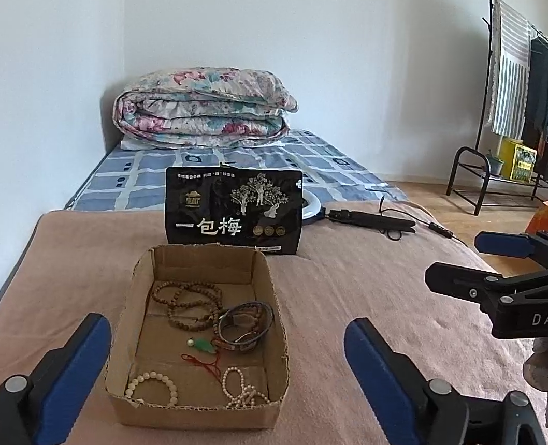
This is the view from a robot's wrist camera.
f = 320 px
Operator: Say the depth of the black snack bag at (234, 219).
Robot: Maybe 0.548 meters.
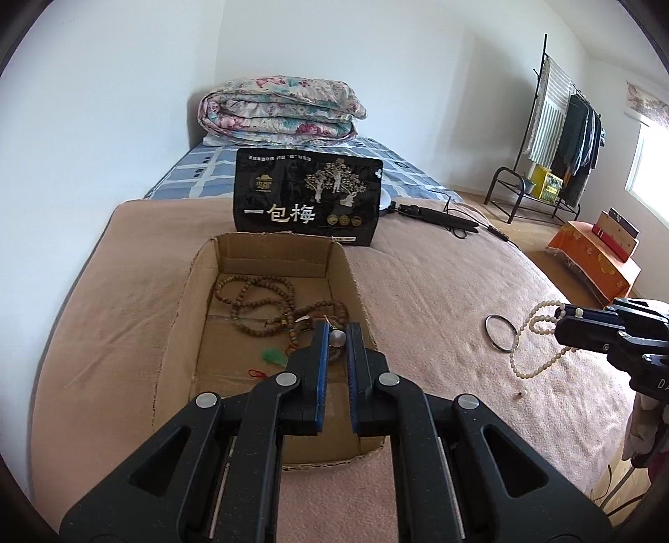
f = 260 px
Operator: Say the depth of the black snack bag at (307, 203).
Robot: Maybe 0.402 meters.
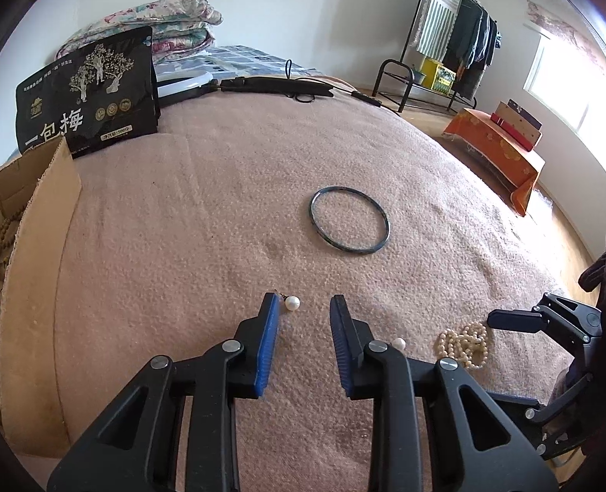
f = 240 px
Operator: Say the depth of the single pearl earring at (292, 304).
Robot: Maybe 0.135 meters.
